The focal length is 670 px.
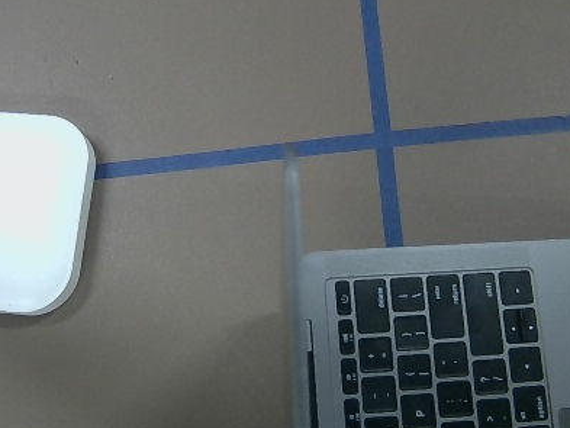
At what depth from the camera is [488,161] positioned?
0.393 metres

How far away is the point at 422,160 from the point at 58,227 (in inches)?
8.43

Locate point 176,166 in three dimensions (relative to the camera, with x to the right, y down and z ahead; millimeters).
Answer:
(-65, -29, 404)

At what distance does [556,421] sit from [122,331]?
0.238 m

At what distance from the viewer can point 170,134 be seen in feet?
1.342

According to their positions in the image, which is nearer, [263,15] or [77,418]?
[77,418]

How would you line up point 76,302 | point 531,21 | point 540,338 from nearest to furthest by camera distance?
point 540,338 → point 76,302 → point 531,21

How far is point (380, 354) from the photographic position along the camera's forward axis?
36.2cm

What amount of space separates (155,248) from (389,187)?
0.460 feet

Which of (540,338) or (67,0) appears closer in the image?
(540,338)

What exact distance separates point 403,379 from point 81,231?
20.1 cm

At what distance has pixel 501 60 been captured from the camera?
1.339 feet

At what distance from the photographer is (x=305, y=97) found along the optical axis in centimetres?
41.0

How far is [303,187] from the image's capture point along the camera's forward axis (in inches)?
15.58

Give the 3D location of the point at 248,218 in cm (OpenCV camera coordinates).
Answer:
(-2.1, 0.3, 39.3)

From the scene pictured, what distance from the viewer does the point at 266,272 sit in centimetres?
38.4

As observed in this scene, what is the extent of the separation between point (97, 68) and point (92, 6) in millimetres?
44

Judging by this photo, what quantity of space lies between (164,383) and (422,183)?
186 mm

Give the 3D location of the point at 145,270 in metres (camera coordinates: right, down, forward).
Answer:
(-0.081, 0.033, 0.388)

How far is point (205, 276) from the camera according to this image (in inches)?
15.18

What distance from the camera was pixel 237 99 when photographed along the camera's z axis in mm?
412

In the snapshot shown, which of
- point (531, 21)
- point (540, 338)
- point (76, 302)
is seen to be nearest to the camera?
point (540, 338)
